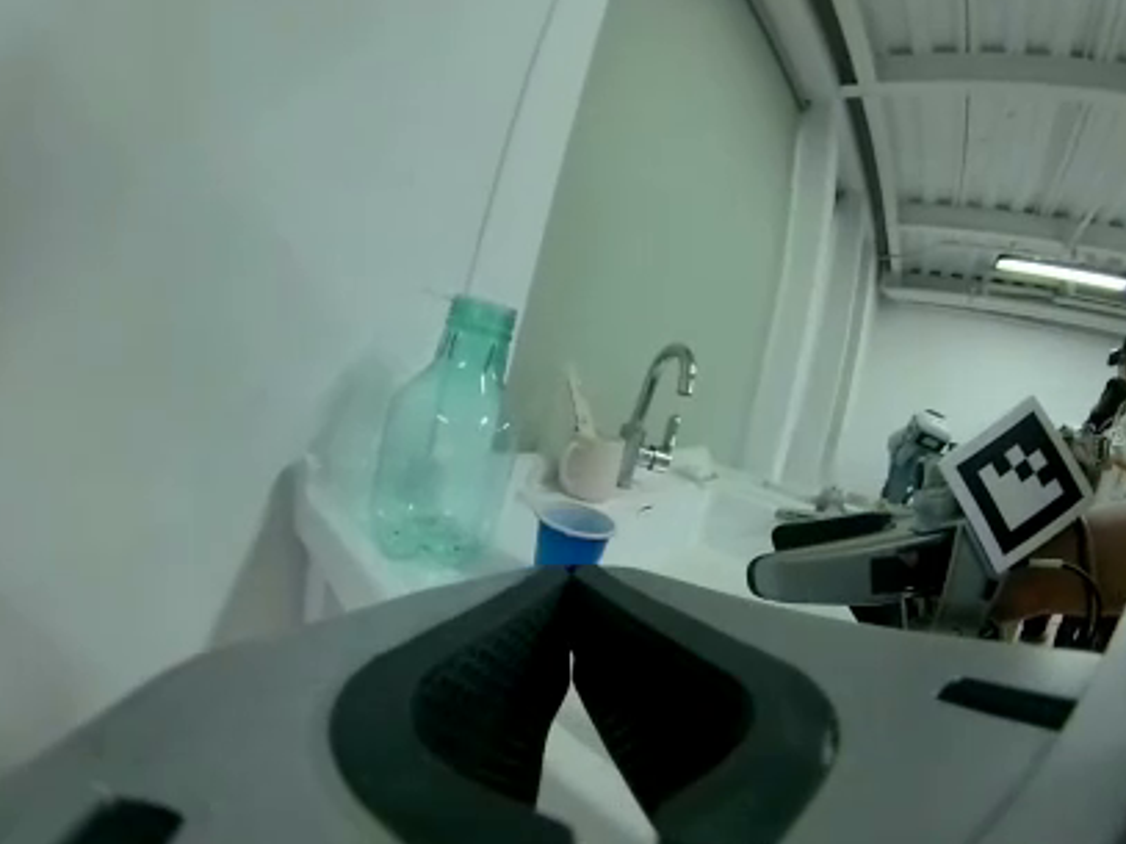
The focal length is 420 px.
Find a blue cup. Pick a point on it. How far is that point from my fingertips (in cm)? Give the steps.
Where the fingertips would meet: pixel (591, 554), depth: about 11.0 cm
Blue cup: pixel (568, 535), depth: about 33.3 cm
Ahead = object depth - fingertip depth = 33.3 - 11.0 = 22.3 cm
Right of the fingertips: about -0.3 cm
Down from the fingertips: about 9.1 cm
Total distance = sqrt(ahead^2 + right^2 + down^2) = sqrt(22.3^2 + (-0.3)^2 + 9.1^2) = 24.1 cm
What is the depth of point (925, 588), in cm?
16.1
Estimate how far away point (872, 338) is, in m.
3.634
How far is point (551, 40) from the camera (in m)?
0.503
